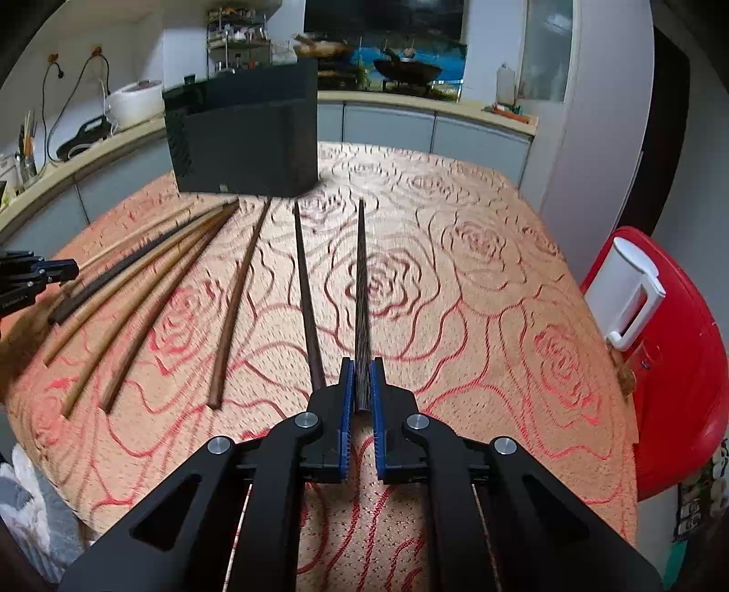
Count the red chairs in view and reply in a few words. One red chair
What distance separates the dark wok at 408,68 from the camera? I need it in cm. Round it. 87 cm.
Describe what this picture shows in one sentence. A black gripper reaches over a table with a rose-patterned cloth, where several long thin sticks lie near a dark box, with a kitchen counter and stove in the background.
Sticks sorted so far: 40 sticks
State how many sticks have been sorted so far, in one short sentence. So far, 40 sticks have been sorted.
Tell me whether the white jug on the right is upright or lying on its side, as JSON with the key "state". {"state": "upright"}
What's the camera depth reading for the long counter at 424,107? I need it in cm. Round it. 85 cm.
